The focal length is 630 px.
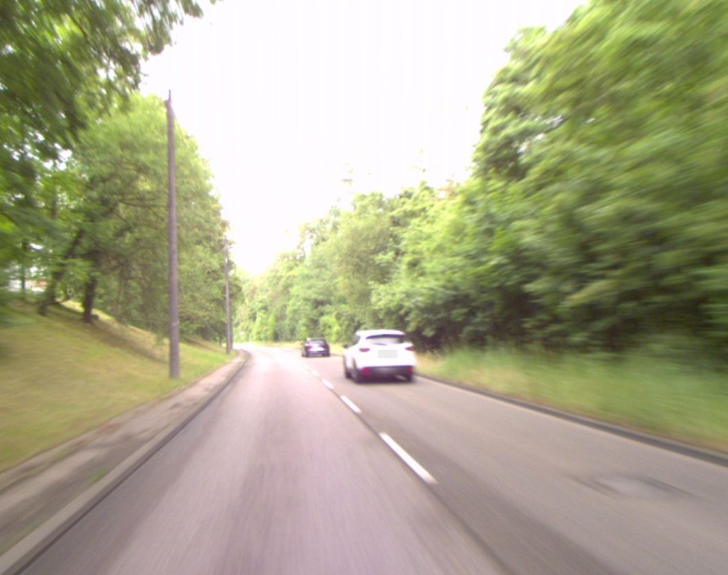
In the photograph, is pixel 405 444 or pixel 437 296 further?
pixel 437 296

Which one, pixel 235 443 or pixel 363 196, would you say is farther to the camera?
pixel 363 196

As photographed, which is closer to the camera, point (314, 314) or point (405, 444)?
point (405, 444)

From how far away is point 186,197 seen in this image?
27566 millimetres

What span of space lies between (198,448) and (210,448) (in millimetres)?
206

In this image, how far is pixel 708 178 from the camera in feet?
34.0

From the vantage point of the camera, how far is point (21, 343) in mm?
14959

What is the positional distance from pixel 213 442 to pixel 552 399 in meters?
6.40

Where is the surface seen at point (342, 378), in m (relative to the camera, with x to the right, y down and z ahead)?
(-0.93, 3.40, 23.33)

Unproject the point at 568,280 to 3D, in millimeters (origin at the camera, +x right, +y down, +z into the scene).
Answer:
(4212, -99, 14215)

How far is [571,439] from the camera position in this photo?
9.97 m

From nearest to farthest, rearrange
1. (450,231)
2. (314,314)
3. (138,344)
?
(450,231), (138,344), (314,314)

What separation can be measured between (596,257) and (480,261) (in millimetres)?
5210

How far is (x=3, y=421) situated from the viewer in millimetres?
8888

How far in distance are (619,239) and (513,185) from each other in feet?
31.7

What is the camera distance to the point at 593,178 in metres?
14.0

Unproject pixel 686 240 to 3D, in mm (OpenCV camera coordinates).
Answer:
(5022, -692, 10930)

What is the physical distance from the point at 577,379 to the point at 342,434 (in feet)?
13.7

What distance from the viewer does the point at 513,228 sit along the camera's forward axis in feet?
60.2

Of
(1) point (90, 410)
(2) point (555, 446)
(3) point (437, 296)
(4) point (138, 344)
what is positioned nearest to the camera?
(2) point (555, 446)

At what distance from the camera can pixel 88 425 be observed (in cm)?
996

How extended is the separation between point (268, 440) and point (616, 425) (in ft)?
17.5

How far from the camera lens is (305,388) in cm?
1972
